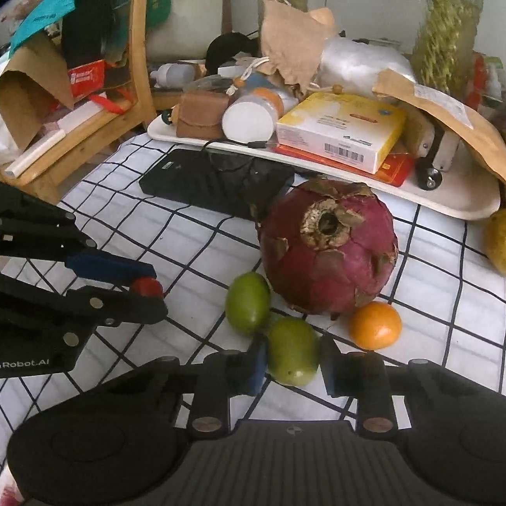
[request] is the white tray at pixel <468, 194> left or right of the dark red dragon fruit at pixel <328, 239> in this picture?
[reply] Right.
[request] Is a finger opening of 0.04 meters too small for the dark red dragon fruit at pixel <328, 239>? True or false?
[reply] True.
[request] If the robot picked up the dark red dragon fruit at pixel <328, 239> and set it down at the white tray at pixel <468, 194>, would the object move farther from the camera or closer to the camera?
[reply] Farther.
